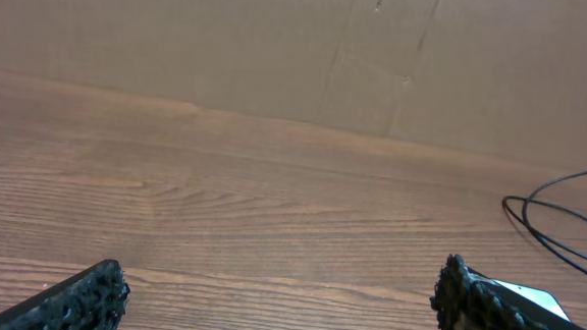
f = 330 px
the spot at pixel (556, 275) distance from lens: 40.8 cm
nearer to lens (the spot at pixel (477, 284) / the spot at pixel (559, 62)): the spot at pixel (477, 284)
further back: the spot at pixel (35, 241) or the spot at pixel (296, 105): the spot at pixel (296, 105)
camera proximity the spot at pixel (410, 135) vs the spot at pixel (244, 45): the spot at pixel (244, 45)
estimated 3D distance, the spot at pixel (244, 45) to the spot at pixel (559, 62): 58.7 cm
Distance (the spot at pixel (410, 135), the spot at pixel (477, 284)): 61.3 cm
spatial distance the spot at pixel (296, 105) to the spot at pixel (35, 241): 42.7 cm
